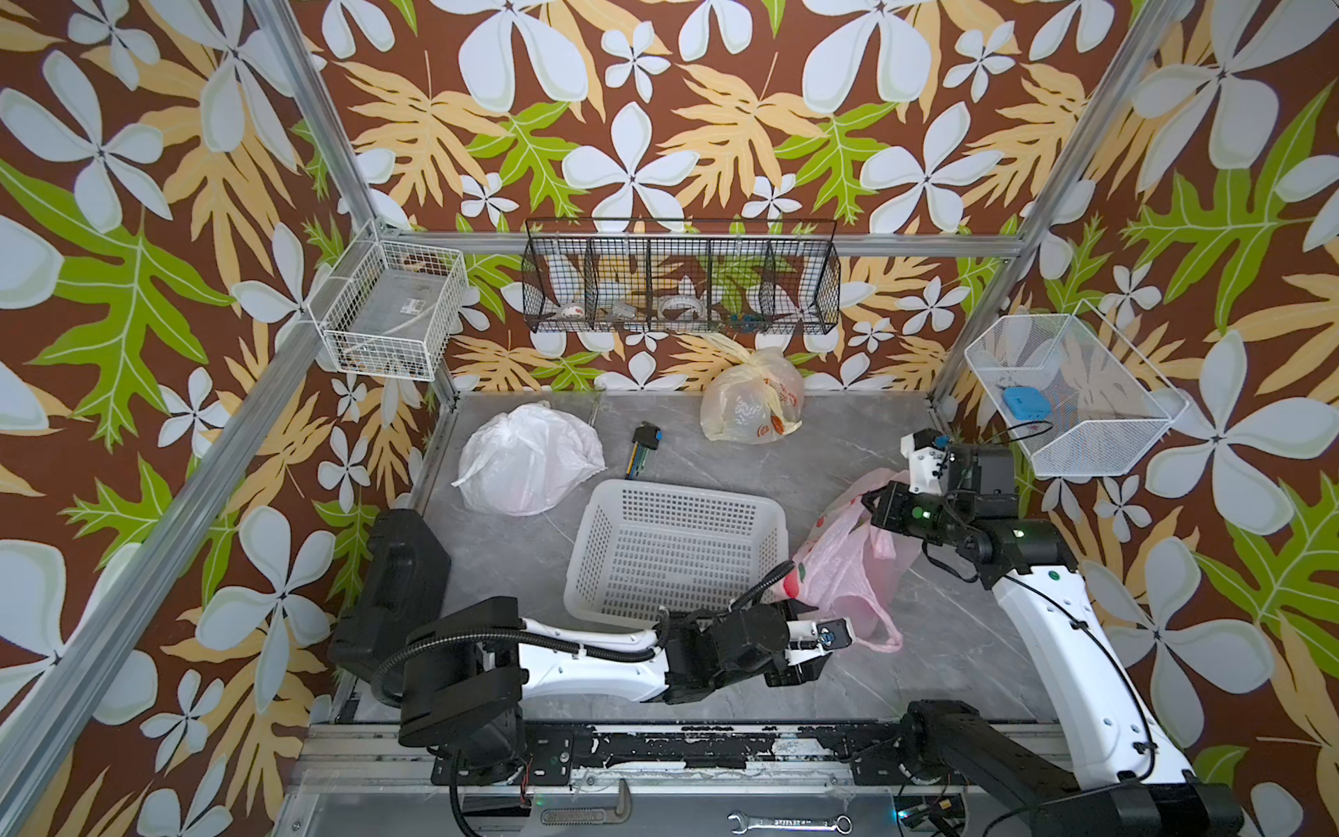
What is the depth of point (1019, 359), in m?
0.989
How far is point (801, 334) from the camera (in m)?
1.135
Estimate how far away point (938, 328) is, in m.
1.125
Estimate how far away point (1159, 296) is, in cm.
69.2
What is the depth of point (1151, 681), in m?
0.704
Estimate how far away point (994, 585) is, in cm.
52.3
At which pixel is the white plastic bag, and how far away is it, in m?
(554, 455), 0.966 m
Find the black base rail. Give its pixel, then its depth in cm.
(874, 751), 74.8 cm
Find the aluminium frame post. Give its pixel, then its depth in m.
(994, 307), 1.048 m
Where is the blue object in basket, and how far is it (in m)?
(1026, 402), 0.847 m
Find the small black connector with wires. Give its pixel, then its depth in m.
(646, 439), 1.124 m
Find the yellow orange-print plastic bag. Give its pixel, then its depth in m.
(757, 400), 1.068 m
